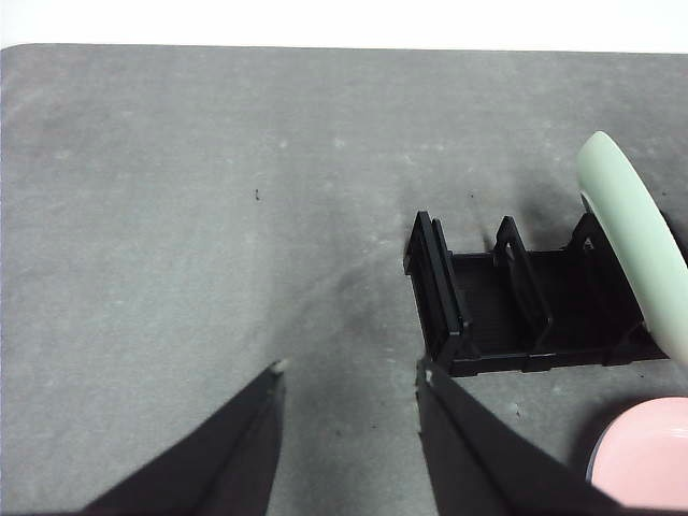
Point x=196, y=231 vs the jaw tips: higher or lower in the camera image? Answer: Higher
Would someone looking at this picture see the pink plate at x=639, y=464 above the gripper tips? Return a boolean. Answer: False
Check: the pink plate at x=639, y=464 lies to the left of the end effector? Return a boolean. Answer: False
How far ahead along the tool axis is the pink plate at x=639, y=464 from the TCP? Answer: 187 millimetres
